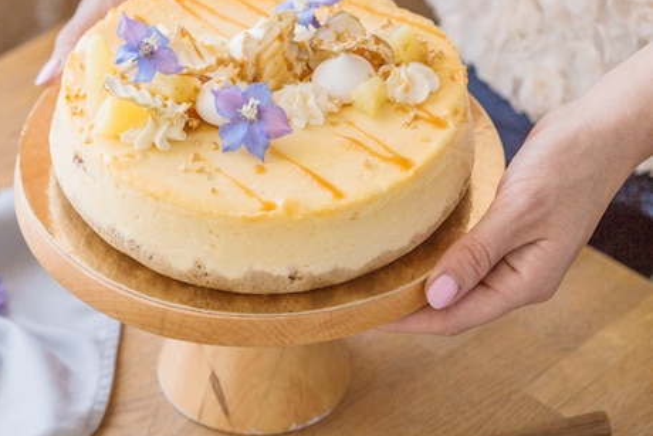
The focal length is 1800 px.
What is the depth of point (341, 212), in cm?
90.8
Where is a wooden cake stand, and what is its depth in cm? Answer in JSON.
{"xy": [236, 328], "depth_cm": 91.2}
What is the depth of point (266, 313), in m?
0.92
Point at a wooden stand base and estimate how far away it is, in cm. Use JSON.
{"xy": [254, 384], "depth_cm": 103.7}
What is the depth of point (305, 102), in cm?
94.9
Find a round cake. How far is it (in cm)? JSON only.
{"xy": [263, 131], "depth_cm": 91.9}
